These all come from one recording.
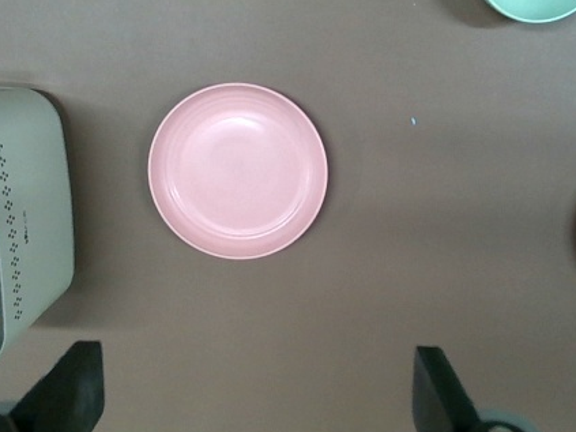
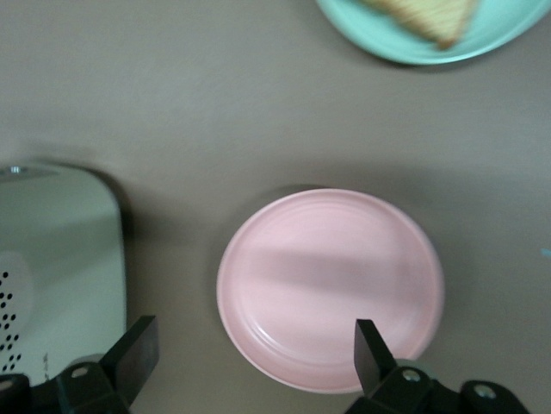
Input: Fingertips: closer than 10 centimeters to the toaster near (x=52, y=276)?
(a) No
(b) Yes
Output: (a)
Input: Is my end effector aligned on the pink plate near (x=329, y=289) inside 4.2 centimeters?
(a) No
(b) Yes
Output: (a)
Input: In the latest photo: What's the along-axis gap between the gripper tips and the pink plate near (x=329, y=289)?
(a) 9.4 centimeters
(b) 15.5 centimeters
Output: (b)
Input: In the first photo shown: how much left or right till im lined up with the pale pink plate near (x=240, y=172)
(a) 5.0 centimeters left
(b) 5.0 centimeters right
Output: (a)
